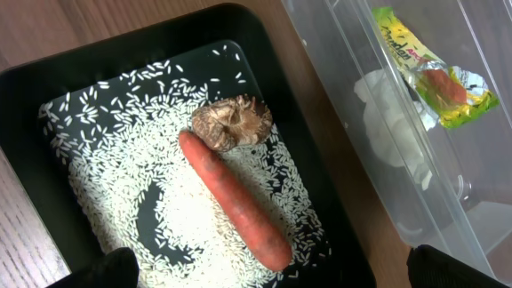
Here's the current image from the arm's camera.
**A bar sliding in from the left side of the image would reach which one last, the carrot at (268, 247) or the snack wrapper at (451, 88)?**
the snack wrapper

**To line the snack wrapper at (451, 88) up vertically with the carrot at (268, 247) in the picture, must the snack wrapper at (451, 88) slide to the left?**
yes

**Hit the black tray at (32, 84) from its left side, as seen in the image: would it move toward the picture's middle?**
yes

